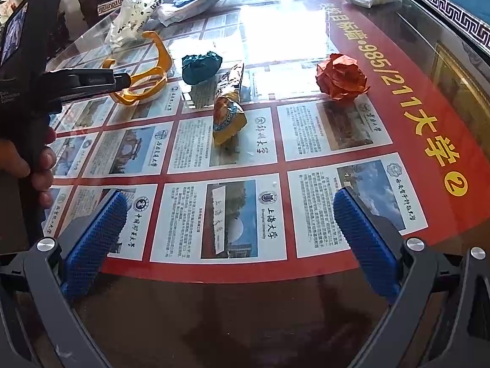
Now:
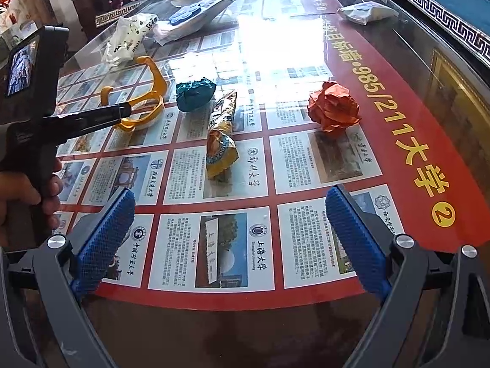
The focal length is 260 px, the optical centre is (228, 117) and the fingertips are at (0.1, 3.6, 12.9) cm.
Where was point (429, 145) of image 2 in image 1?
[438, 117]
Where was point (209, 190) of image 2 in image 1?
[215, 158]
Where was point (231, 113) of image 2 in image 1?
[238, 82]
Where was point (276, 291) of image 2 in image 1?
[288, 261]
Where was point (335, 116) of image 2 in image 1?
[343, 85]
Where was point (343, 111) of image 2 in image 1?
[351, 80]
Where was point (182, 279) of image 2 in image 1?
[187, 250]
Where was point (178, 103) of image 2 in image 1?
[183, 75]
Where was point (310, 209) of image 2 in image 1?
[322, 175]
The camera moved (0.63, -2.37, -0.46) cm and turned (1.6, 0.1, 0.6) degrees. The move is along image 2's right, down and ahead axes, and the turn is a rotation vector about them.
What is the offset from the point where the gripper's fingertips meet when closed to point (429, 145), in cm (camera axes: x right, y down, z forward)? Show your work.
Match in image 1: (438, 117)
Lens distortion: too large to triangulate
Estimated depth ≈ 19.9 cm
Right of the camera ≈ 19.9 cm
Down from the camera ≈ 2.8 cm
From the fingertips = (right, down, depth) - fingertips = (19.9, 2.8, 19.9) - (0.1, 3.6, 12.9) = (19.8, -0.8, 7.0) cm
If I closed now, would that point be between the fingertips? no
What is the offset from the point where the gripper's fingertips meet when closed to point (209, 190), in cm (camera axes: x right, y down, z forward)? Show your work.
Match in image 1: (215, 158)
Lens distortion: too large to triangulate
Estimated depth ≈ 22.8 cm
Right of the camera ≈ -1.7 cm
Down from the camera ≈ 6.6 cm
From the fingertips = (right, down, depth) - fingertips = (-1.7, 6.6, 22.8) - (0.1, 3.6, 12.9) = (-1.8, 3.0, 9.9) cm
If I closed now, would that point be between the fingertips? no
